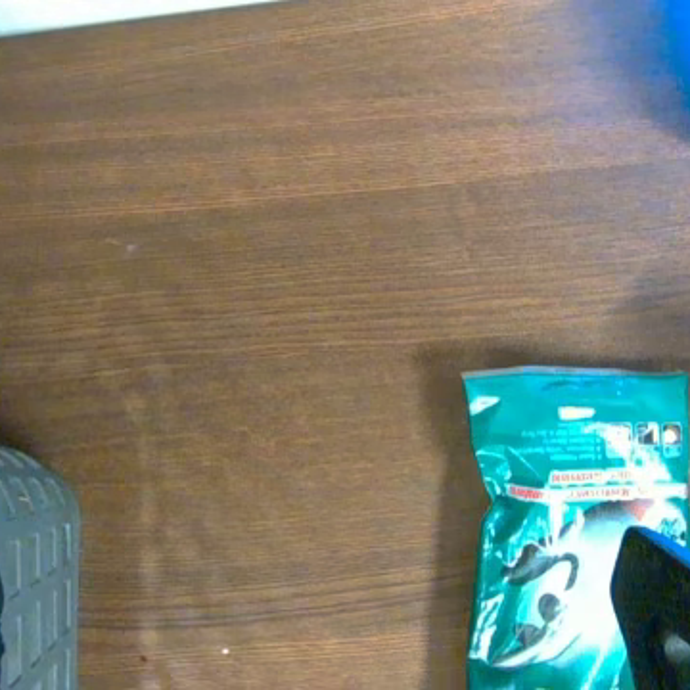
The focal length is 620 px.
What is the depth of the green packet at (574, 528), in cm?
35.9
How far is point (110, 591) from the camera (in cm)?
38.6
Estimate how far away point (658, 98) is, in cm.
41.2
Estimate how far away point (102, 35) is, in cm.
43.9
